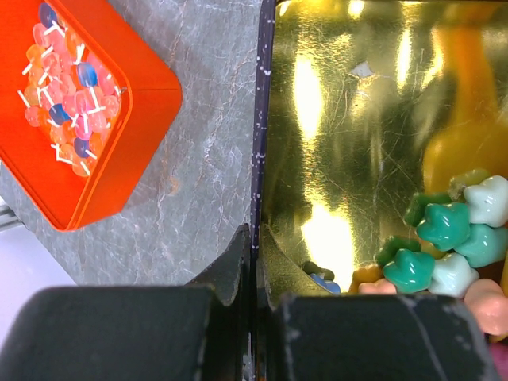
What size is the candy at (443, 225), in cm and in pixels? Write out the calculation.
Physical span ~ 2.5 cm
Edge pixels: (442, 205), (445, 251)
Span in pixels = sqrt((445 - 442)**2 + (251 - 205)**2) = 46 px
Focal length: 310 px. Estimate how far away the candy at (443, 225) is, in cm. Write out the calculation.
Distance from the camera = focal length * physical span / span in pixels = 310 * 2.5 / 46 = 16.8 cm
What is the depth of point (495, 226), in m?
0.159
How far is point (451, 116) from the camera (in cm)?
15.5
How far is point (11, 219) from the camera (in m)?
0.514
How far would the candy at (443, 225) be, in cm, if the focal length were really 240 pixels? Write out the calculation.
Distance from the camera = focal length * physical span / span in pixels = 240 * 2.5 / 46 = 13.0 cm
